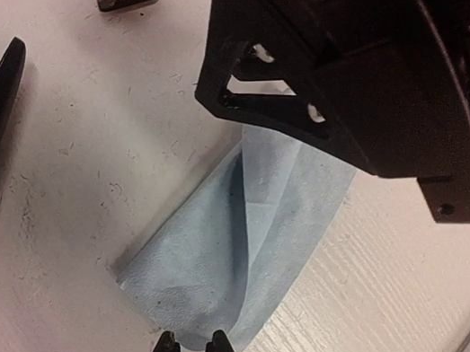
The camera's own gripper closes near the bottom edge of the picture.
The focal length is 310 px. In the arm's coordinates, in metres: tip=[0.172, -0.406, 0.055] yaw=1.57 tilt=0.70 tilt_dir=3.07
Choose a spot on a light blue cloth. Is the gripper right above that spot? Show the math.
Light blue cloth: at (217, 268)
Spot straight below the gripper: (189, 320)
Error right in the image ≈ 0.014 m
Error up in the image ≈ 0.026 m
Image right, in the arm's axes = (cos(yaw), sin(yaw)) = (cos(1.57), sin(1.57)) = (0.001, 1.000)
Image up, in the arm's axes = (-sin(yaw), cos(yaw)) = (-1.000, 0.001)
Move = error right · image right + error up · image up = 0.014 · (0.001, 1.000) + 0.026 · (-1.000, 0.001) = (-0.026, 0.014) m
New position = tip + move = (0.172, -0.406) + (-0.026, 0.014) = (0.146, -0.392) m
Length of the move = √((-0.026)² + 0.014²) = 0.030 m
Lined up (within 0.02 m)? 0.030 ≥ 0.02, so no
